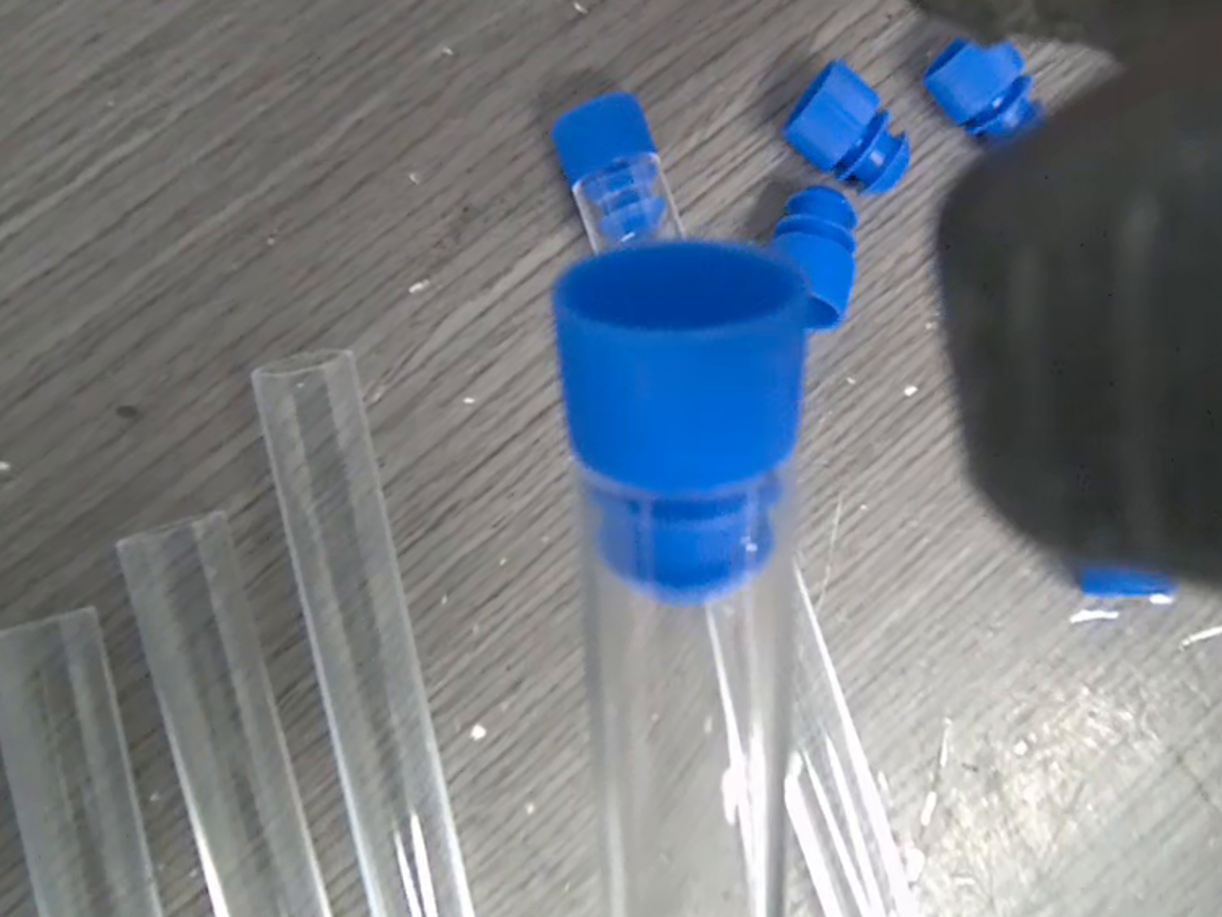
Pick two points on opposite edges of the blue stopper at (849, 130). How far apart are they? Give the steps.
Actual size: about 2.1 cm
Endpoints: (804, 94), (903, 174)
Size in pixels = sqrt((903 - 804)^2 + (174 - 94)^2) = 127 px
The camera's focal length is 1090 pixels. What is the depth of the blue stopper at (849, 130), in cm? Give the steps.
Distance = focal length * actual size / size in pixels = 1090 * 2.1 / 127 = 18.0 cm
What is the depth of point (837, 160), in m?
0.186
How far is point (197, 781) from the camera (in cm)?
16.8
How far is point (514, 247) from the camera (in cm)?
18.3
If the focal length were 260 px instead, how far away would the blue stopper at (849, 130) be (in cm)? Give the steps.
Distance = focal length * actual size / size in pixels = 260 * 2.1 / 127 = 4.3 cm
